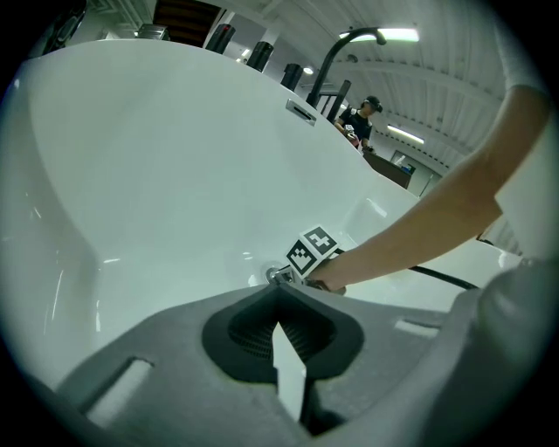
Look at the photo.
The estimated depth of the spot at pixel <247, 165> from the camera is 11.8 inches.
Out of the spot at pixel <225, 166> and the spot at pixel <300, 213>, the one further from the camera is the spot at pixel <300, 213>.
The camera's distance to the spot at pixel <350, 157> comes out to 19.6 inches.
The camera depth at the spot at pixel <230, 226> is 14.1 inches.
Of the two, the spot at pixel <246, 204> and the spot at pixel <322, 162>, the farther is the spot at pixel <322, 162>.
